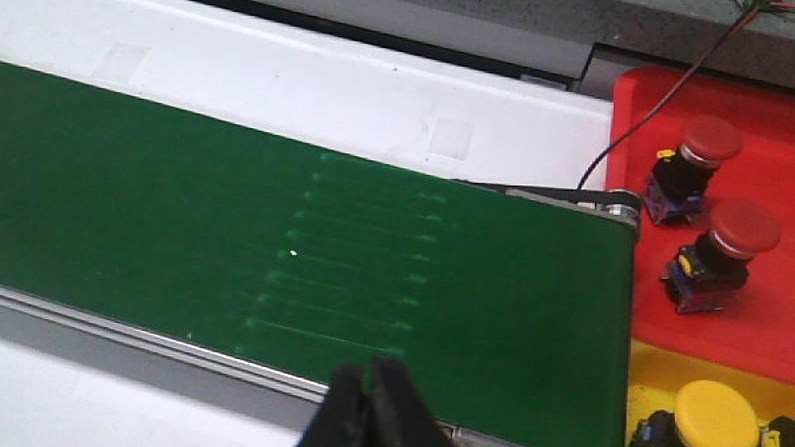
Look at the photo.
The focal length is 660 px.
**In the left-right direction, how far is the red button at x=710, y=136 from the fingers? Measure in metres. Digits only. Use signs: + is left.**
-0.21

**How far up or down in the gripper frame must the TCP shift to be aligned with the yellow button at x=716, y=422? Measure in metres. Digits only. Positive means down.**
0.12

**Which side of the fingers is the red tray at x=748, y=336 on, and how far over? Measure in metres. Digits only. Use signs: + is left.**
-0.24

